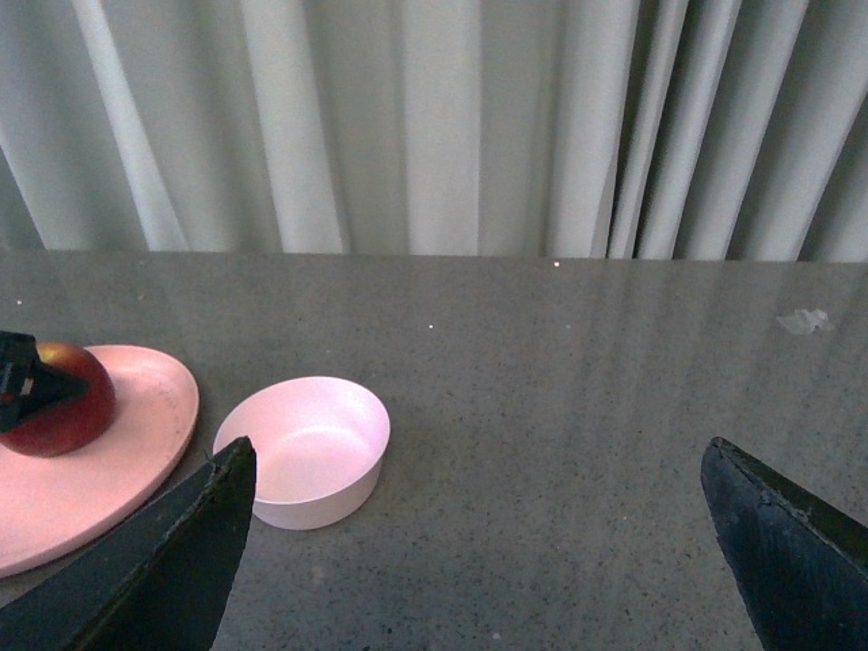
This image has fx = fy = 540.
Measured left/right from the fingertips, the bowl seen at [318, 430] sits 4.1 inches to the left.
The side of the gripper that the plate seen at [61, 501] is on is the left.
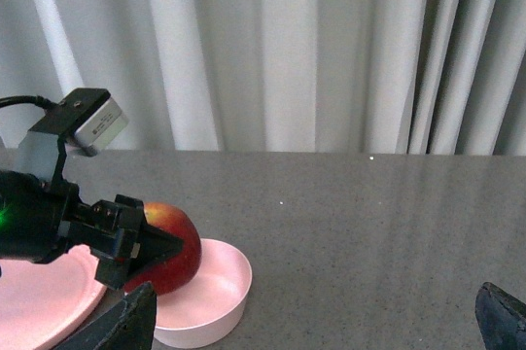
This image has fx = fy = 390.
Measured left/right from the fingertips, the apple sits 4.4 inches to the left.
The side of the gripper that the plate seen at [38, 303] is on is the left.
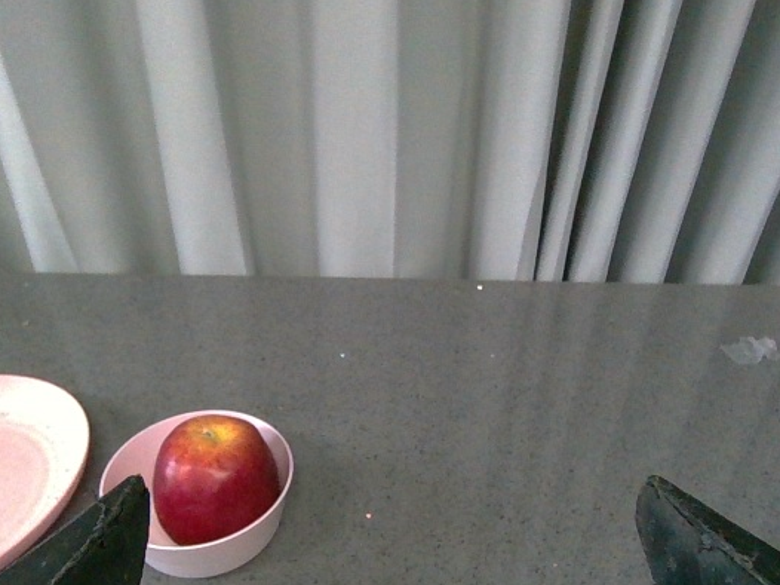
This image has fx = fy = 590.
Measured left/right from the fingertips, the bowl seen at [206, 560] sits 3.6 inches to the left.
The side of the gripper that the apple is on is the left.
